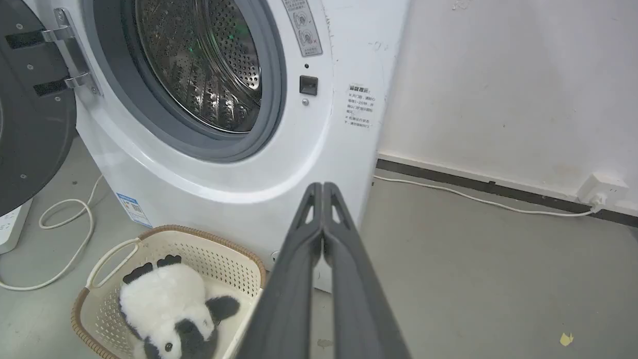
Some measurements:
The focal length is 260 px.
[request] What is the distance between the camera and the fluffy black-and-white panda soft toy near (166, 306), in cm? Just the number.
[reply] 44.8
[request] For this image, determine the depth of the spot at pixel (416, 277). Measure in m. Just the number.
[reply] 0.648
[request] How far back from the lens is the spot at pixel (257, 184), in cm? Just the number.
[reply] 46.4
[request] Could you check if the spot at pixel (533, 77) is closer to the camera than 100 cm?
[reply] yes
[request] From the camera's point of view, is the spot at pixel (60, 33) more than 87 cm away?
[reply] no
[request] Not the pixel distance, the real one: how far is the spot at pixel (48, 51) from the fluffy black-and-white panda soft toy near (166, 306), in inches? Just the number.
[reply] 18.4
